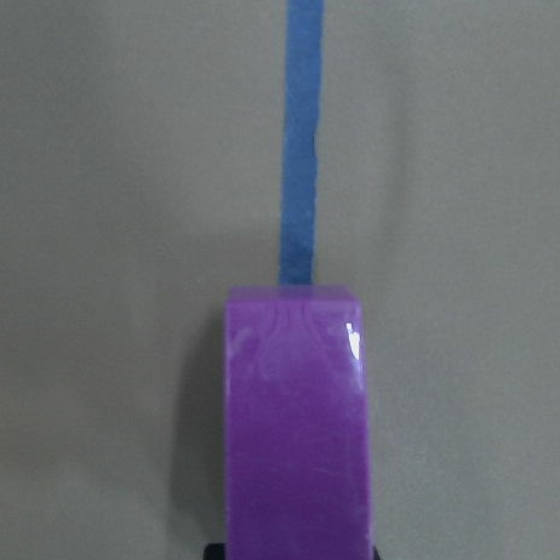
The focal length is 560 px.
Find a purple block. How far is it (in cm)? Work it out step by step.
Pixel: (295, 388)
Edge pixels: (227, 425), (367, 423)
Span in pixels = sqrt((367 - 227)^2 + (425 - 423)^2) = 140 px
Physical span ≈ 3.1 cm
Depth = focal length * physical span / span in pixels = 560 * 3.1 / 140 = 12.4 cm
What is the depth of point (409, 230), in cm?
16.0
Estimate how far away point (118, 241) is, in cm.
15.7
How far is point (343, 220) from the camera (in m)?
0.159
